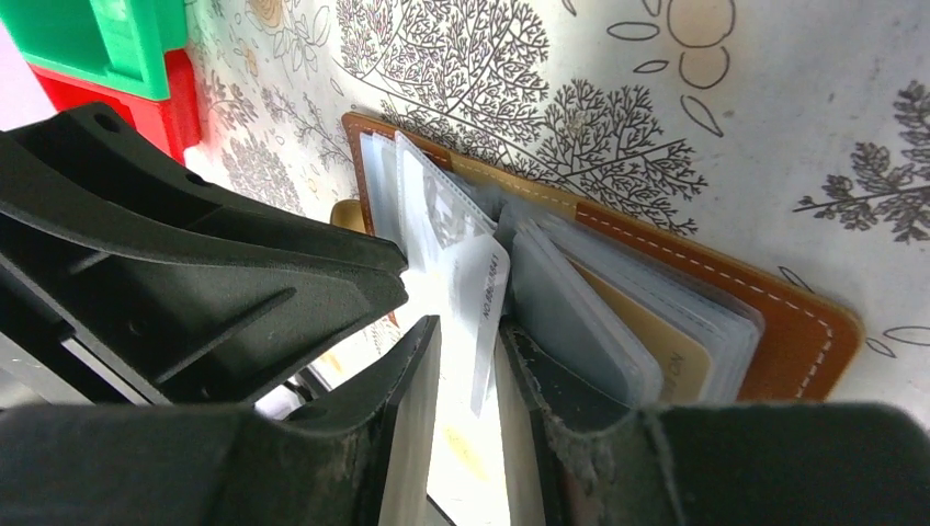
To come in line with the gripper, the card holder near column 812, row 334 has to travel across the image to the left.
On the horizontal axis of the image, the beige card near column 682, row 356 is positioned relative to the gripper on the right.
